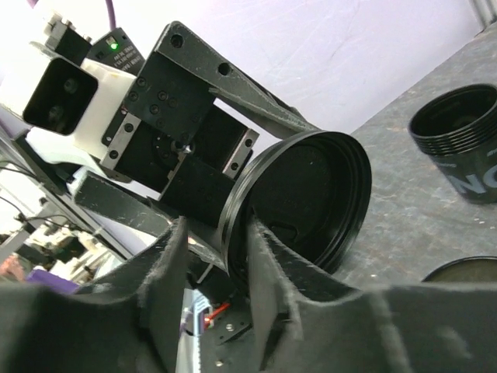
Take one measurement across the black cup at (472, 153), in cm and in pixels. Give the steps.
Real size ~ 13.5 cm
Opposite edges: (447, 92), (492, 202)
Size in pixels = sqrt((492 - 447)**2 + (202 - 92)**2) = 119 px
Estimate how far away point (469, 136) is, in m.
0.33
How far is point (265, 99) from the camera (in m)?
0.18
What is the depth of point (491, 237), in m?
0.35
